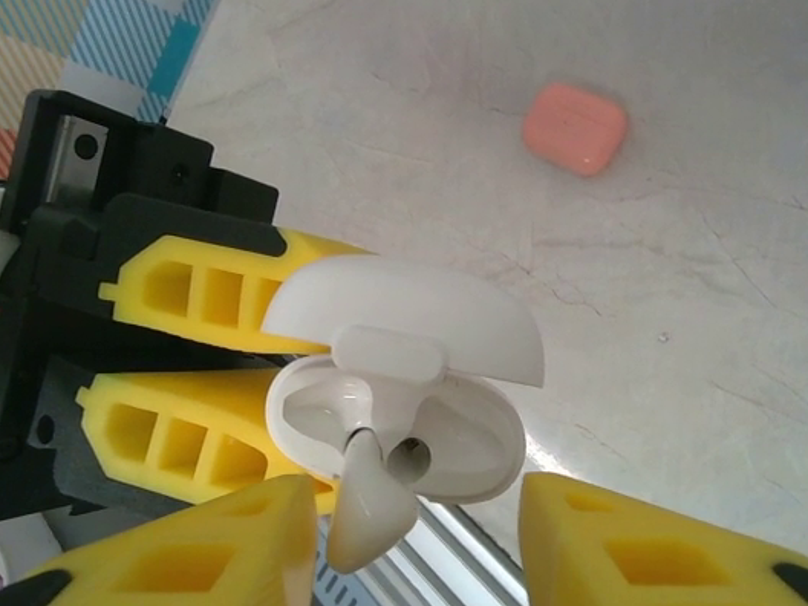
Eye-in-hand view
**To bring the earbud to the coral-pink rounded case located at [576, 127], should the robot move it toward the left or the right side of the image?**
Right

**quick one: in the image, would the earbud go down or up to get to the coral-pink rounded case located at [576, 127]?**
Up

**Would the fingertips go beyond being level with the coral-pink rounded case located at [576, 127] if the gripper moved 67 centimeters the way it points? Return a boolean.**
True

**Camera-relative depth: does the coral-pink rounded case located at [576, 127] move closer or farther to get to the earbud?**
Closer

